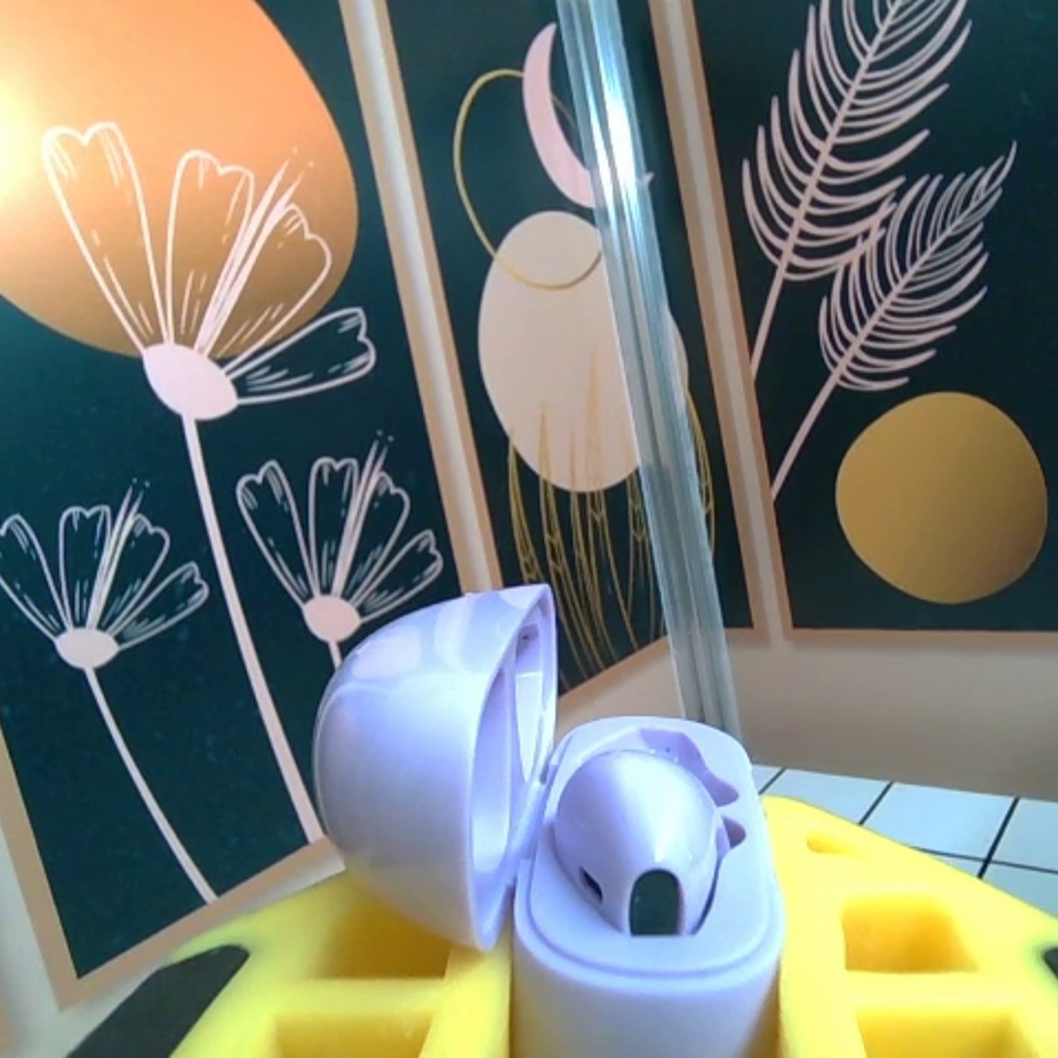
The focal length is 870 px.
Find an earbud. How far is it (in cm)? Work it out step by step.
Position in the image: (638, 827)
Edges: (611, 920), (665, 757)
Size in pixels = sqrt((665 - 611)^2 + (920 - 757)^2) = 172 px
True size: about 1.4 cm
Depth = focal length * true size / size in pixels = 870 * 1.4 / 172 = 7.1 cm
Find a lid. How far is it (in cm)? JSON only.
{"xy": [437, 721], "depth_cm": 6.7}
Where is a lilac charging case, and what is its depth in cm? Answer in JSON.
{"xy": [441, 770], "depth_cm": 6.4}
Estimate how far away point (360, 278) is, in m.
0.61
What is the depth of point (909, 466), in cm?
74.2
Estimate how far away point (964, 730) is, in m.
0.76
